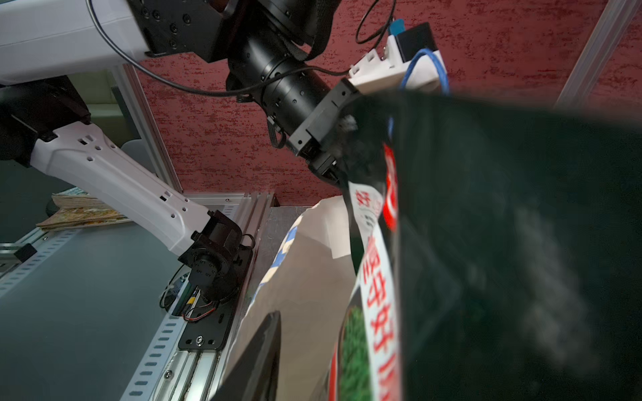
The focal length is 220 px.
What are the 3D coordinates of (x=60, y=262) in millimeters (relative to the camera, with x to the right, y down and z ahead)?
(-559, 133, 488)

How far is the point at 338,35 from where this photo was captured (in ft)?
1.554

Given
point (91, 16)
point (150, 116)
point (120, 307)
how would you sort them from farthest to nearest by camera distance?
point (150, 116) → point (120, 307) → point (91, 16)

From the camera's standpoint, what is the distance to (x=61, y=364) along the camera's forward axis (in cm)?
33.6

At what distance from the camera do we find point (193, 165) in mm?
643

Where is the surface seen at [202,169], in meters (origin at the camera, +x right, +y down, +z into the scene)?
(-0.332, -0.072, 0.650)

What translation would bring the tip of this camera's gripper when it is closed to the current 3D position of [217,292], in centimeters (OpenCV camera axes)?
(-17.0, 10.1, 28.6)

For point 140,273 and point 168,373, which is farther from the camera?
point 140,273

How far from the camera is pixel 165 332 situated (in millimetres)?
370

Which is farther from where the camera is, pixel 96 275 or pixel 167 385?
pixel 96 275

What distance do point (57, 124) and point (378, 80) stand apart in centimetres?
35.9

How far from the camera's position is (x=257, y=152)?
61.8 cm

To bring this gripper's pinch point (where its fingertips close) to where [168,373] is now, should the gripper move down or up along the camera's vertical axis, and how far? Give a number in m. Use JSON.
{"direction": "down", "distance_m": 0.188}

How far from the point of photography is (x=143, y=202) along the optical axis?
0.297 meters

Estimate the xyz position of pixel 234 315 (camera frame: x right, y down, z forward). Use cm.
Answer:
(-14.2, 19.1, 38.7)

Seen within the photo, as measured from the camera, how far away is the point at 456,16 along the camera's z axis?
0.452 meters

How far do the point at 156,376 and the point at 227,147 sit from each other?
0.466 metres

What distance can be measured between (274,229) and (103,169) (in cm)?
33.9

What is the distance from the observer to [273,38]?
19.7cm

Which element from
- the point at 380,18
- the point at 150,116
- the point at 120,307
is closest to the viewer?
the point at 120,307

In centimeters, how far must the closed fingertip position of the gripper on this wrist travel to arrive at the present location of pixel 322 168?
11.9

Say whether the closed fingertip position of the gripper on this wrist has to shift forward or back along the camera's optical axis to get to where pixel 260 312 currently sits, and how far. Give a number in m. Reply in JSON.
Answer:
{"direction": "forward", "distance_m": 0.034}

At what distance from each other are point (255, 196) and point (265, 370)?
62.0 centimetres

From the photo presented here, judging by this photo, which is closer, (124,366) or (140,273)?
(124,366)

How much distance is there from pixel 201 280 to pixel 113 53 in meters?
0.286

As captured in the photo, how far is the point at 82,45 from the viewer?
0.196 m

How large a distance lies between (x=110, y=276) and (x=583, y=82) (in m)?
1.078
